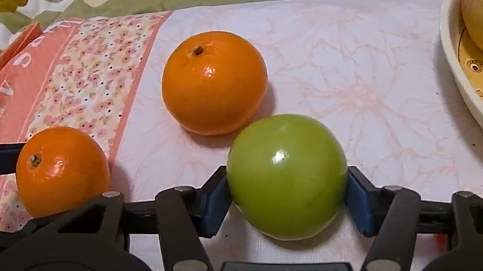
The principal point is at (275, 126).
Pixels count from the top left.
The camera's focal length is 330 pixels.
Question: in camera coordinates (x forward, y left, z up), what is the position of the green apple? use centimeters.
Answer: (10.8, -0.1, -2.7)

